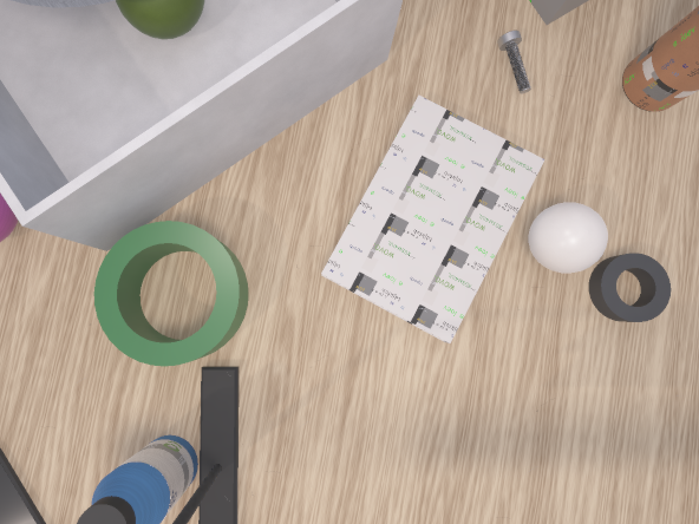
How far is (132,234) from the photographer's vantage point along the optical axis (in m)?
0.365

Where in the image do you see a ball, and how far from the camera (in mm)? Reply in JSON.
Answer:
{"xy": [568, 237], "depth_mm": 378}

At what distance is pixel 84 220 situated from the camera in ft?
1.099

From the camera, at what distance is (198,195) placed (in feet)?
1.376

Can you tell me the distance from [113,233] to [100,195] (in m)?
0.073

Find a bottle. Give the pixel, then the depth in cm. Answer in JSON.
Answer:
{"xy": [137, 495], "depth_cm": 29.3}

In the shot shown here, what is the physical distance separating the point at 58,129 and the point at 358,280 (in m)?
0.295

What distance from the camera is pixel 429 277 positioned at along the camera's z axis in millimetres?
406

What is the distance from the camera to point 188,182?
394mm

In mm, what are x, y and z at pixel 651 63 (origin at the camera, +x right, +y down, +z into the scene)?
(240, -159, 411)

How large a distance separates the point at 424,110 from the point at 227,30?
19.1cm

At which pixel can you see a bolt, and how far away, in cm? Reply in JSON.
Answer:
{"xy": [515, 59], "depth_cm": 43.6}

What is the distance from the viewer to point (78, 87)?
1.379ft

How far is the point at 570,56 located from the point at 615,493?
37.7 cm

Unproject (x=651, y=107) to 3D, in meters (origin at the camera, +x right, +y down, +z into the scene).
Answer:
(0.258, -0.132, 0.441)

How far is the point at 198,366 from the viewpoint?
1.324 ft

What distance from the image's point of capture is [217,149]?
1.234 feet
